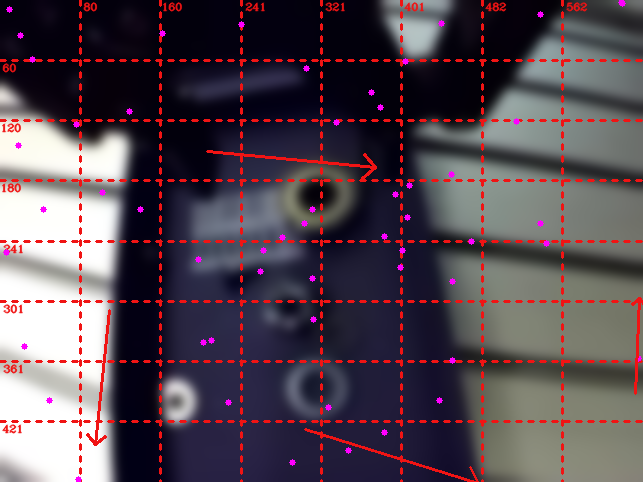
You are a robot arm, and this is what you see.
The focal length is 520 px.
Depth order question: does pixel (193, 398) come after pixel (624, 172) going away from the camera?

No.

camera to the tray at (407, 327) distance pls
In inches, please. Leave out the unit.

7.6

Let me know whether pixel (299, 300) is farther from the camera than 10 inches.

No.

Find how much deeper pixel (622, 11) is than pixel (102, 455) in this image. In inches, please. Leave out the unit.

2.7

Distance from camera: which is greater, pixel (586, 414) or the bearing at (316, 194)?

bearing at (316, 194)

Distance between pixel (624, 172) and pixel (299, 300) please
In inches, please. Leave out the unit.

6.7

